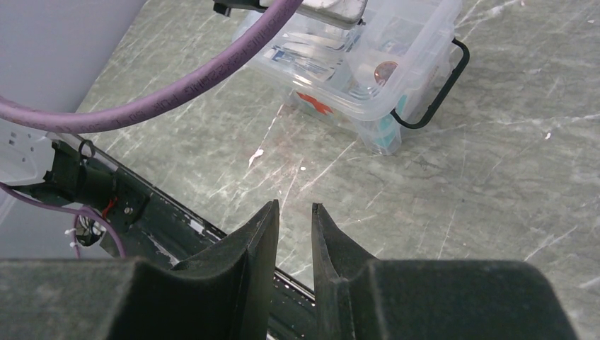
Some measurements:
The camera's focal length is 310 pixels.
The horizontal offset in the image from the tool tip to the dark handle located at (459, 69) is 0.17 m right.
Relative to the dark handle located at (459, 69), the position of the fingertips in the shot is lower.
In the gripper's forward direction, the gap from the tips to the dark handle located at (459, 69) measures 0.20 m.
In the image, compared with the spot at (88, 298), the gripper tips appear higher.
